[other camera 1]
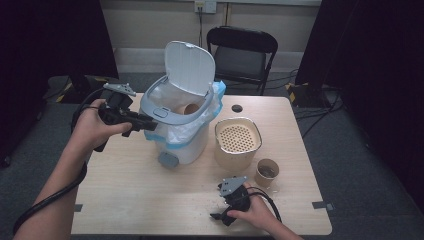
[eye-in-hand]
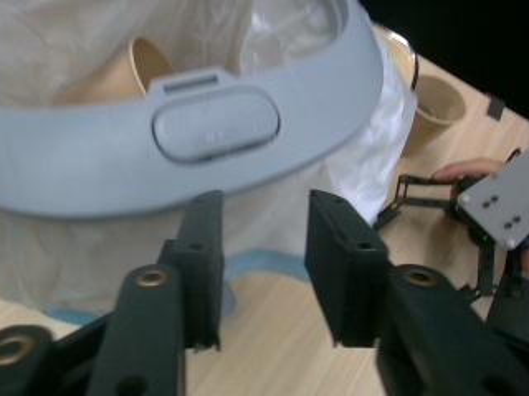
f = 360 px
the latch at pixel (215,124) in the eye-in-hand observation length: 1.7 inches
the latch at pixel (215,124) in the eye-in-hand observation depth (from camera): 4.5 inches
